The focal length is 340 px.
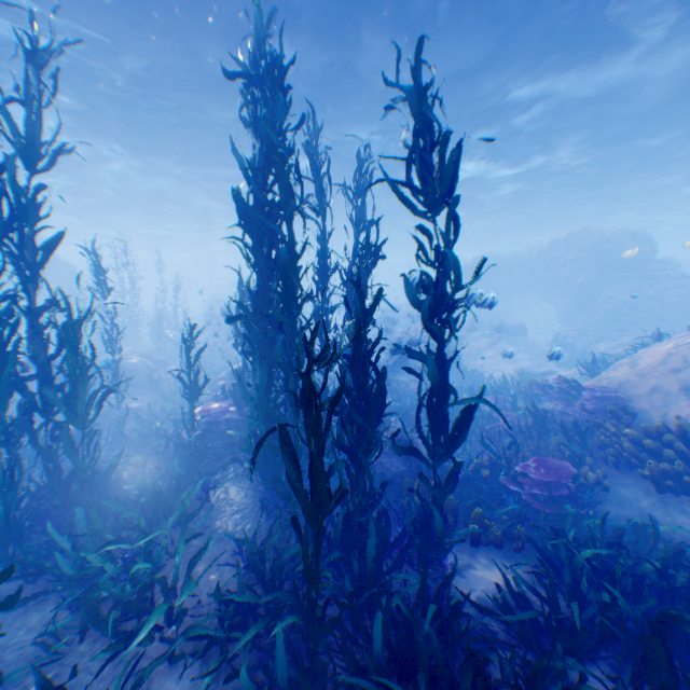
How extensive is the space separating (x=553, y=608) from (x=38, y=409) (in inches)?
309

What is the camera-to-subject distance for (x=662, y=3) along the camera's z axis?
9.80 metres

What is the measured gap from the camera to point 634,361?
977 cm

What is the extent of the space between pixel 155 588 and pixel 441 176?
6612 mm

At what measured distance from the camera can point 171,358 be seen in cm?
2317

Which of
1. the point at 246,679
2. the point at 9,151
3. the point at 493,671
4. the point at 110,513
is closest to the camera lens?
the point at 246,679

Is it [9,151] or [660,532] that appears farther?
[9,151]

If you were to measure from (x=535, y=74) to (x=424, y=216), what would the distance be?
518 inches

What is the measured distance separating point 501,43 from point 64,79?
624 inches

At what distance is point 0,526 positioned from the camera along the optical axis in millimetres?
4977

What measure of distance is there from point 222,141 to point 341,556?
20.1 m

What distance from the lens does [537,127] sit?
16.7 meters

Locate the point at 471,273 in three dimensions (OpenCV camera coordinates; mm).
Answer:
(11371, -6436, 30969)

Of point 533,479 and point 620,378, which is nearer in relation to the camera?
point 533,479

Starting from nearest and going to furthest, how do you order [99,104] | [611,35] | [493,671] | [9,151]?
[493,671] < [611,35] < [99,104] < [9,151]

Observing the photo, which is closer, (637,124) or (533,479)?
(533,479)

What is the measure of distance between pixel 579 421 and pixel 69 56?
20.0 meters

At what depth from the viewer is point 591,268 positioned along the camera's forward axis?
25.0 m

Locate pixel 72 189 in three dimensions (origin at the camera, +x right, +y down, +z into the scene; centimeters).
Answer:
(-2010, -1150, 2547)

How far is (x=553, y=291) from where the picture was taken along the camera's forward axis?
2842cm

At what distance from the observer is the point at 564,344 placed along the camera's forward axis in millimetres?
21625

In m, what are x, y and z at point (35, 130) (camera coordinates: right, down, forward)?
(-4.80, -3.31, 5.34)

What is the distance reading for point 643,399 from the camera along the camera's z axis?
27.8 ft
